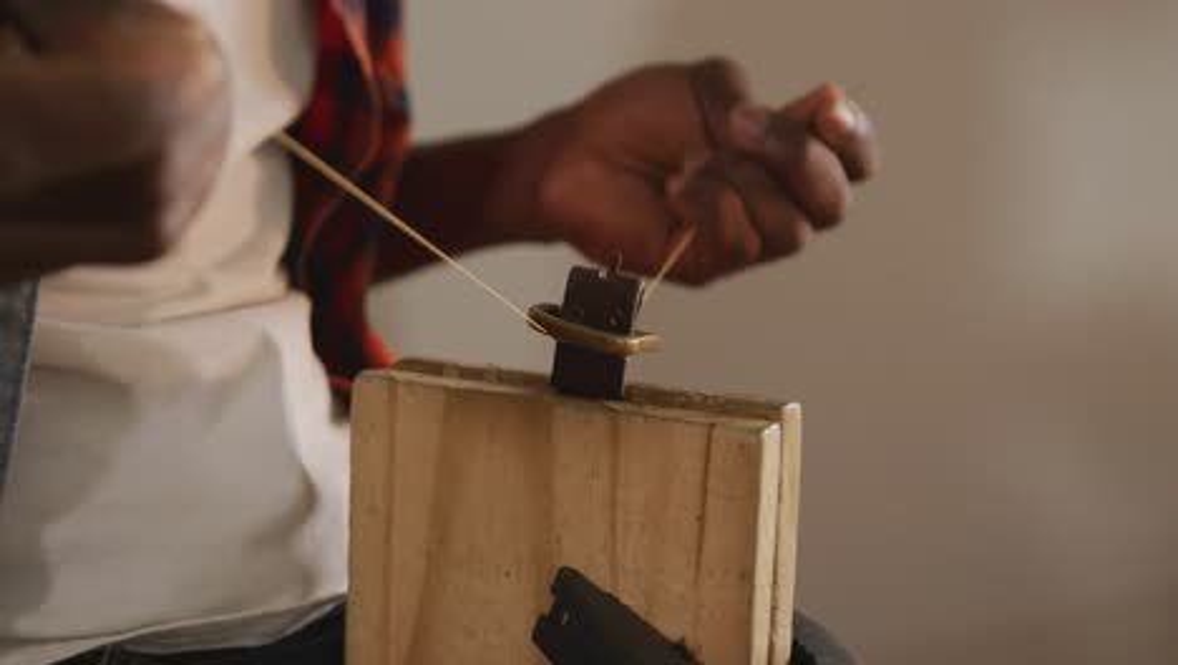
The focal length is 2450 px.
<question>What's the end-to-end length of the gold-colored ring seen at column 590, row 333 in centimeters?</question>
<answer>About 3.6 cm.</answer>
